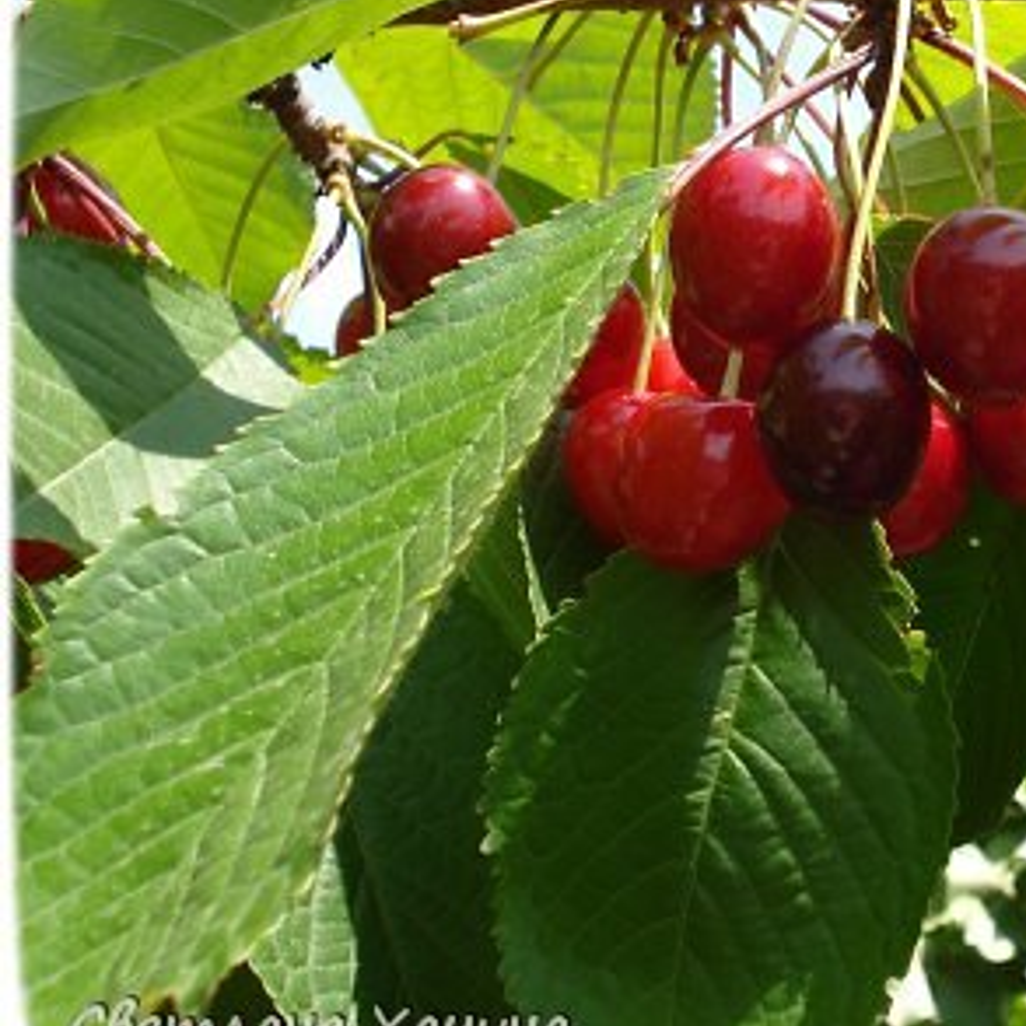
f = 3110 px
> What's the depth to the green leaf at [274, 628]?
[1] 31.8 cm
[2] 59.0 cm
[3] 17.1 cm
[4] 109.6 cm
[1] 31.8 cm
